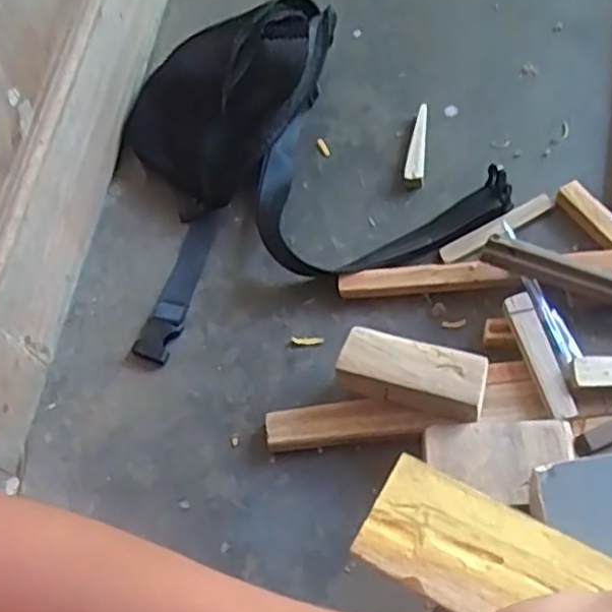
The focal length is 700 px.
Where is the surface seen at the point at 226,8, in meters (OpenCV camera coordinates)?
(-0.081, -0.302, 0.762)

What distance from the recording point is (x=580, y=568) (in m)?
0.227

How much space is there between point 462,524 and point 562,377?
0.287 metres

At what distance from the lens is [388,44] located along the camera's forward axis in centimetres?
72.4

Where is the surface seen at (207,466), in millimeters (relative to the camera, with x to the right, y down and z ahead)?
(-74, 122, 522)

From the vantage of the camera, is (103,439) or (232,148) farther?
(232,148)

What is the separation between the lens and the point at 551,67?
68.0cm

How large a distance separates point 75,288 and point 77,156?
10.8cm

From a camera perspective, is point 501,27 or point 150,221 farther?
point 501,27

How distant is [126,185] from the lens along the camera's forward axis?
2.171 ft

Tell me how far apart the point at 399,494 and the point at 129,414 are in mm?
357

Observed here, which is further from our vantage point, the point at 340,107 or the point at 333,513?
the point at 340,107

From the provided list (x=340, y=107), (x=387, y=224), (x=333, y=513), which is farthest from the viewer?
(x=340, y=107)

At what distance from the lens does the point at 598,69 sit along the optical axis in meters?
0.664

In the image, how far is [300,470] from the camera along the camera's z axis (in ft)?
1.686

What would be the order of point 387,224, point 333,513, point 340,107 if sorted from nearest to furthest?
point 333,513
point 387,224
point 340,107

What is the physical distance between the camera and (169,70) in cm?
70.7

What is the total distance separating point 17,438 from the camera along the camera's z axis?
0.530 m

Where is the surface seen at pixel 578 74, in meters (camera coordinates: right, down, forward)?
(0.250, -0.209, 0.665)

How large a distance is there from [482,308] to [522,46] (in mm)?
294

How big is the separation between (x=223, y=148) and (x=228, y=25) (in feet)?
0.451

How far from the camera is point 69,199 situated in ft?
1.912

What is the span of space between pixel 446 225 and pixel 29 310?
1.113 ft
